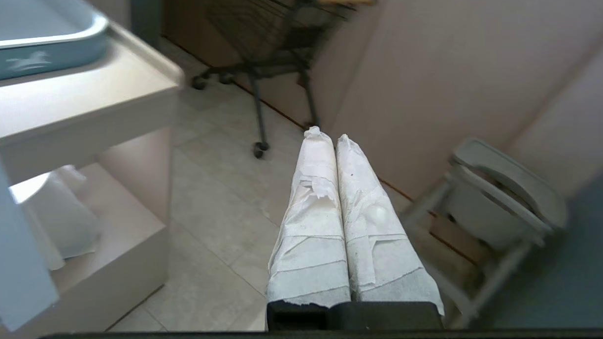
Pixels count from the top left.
**Question:** For this image, determine the depth of the tiled floor near (221,198).
**Answer:** 5.4 feet

**Question:** For this image, determine the depth of pixel (545,64).
**Answer:** 4.1 feet

**Question:** Pixel (431,206) is how far from the camera?
**Answer:** 4.1 feet

**Question:** Report the depth value at pixel (449,272).
**Answer:** 5.5 feet

